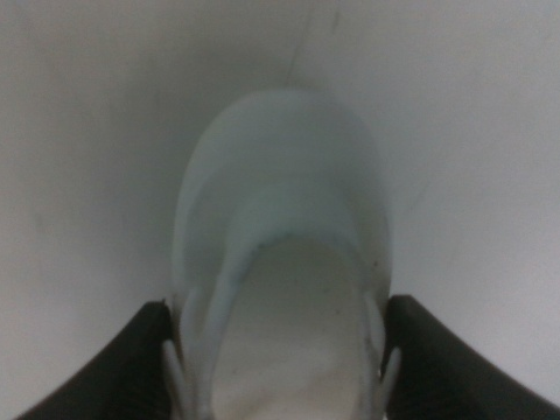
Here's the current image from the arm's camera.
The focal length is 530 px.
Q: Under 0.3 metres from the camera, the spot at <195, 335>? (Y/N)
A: Y
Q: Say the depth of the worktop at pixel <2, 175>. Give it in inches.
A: The camera is 5.3 inches from the worktop at pixel <2, 175>.
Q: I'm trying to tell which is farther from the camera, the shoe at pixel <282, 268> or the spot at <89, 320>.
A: The spot at <89, 320>, I'd say.
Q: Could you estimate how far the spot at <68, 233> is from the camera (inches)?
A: Estimated at 5.5 inches.
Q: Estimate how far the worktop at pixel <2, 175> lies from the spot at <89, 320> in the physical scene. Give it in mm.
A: Roughly 46 millimetres.
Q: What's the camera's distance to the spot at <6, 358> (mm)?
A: Its depth is about 150 millimetres.
